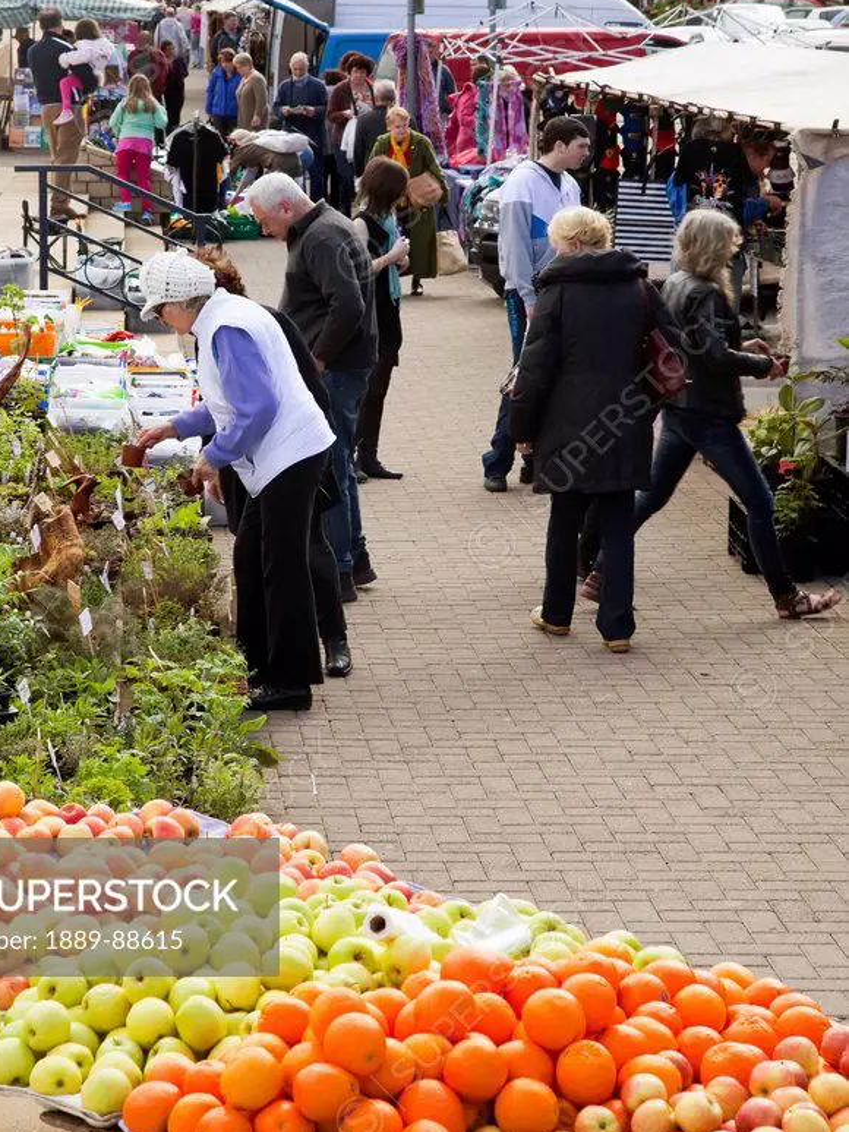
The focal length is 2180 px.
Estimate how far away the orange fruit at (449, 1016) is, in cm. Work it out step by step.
Endpoints: (414, 1012), (478, 1012)
Physical size ≈ 11.6 cm
Size in pixels = 478 − 414 = 64 px
Depth = focal length × physical size ÷ size in pixels = 2180 × 11.6 ÷ 64 = 395.1 cm
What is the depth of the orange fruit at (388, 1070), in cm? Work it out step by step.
Endpoints: (404, 1044), (372, 1096)
Physical size ≈ 10.7 cm
Size in pixels = √((404 − 372)² + (1096 − 1044)²) = 61 px
Depth = focal length × physical size ÷ size in pixels = 2180 × 10.7 ÷ 61 = 382.4 cm
